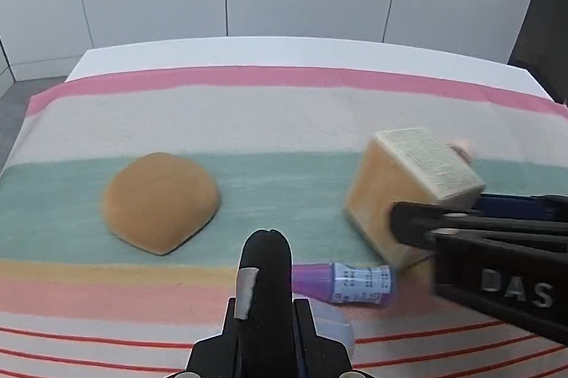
To get to the tan sponge in this view, which way must the black puff slide, left or right? Left
Which way does the purple tube need to move relative to the camera to reach the black puff, farther or closer? Closer
The purple tube: which way does the tan sponge have to move to get there, right or left? Right
Estimate the width of the tan sponge: is it above 6 inches? (yes/no) No
